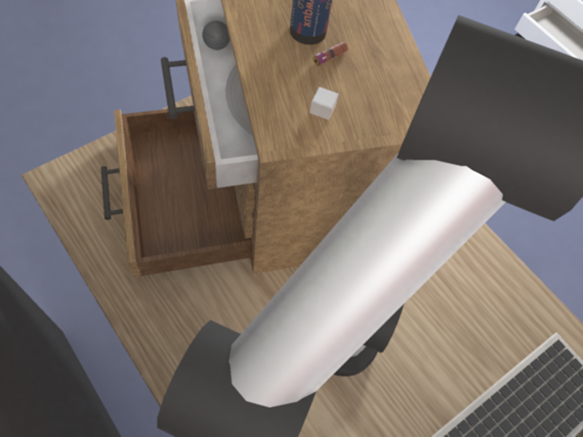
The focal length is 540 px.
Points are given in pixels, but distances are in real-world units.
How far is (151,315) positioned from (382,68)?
533 millimetres

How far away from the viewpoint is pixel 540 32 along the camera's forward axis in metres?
2.031

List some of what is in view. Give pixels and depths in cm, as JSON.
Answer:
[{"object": "block", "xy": [323, 103], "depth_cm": 66.5}, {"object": "ball", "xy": [216, 35], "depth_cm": 79.6}, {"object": "battery", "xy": [330, 53], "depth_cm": 72.2}]

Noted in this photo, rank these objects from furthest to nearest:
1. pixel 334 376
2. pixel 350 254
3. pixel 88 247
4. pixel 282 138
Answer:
pixel 88 247, pixel 334 376, pixel 282 138, pixel 350 254

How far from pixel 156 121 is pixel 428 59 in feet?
5.242

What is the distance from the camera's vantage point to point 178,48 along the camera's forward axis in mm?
2193

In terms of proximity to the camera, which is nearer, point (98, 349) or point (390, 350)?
point (390, 350)

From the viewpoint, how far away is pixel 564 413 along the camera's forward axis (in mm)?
855

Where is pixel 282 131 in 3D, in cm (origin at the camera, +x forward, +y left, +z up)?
(66.9, 1.1, 10.8)

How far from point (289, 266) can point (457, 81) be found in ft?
2.318

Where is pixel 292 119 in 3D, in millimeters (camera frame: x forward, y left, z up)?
(679, -1, 126)

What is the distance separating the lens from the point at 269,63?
28.40 inches

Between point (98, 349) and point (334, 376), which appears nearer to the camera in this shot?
point (334, 376)

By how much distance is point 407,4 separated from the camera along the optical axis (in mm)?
2448

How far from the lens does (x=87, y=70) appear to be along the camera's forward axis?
209.4cm

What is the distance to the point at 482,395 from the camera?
2.822ft

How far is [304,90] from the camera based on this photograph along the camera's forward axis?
70.4cm

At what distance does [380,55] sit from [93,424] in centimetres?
94.2
